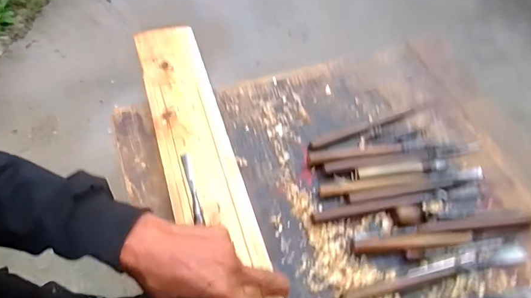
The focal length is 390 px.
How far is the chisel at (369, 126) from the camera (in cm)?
62.7
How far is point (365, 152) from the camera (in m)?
0.587
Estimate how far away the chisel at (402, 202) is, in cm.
54.9
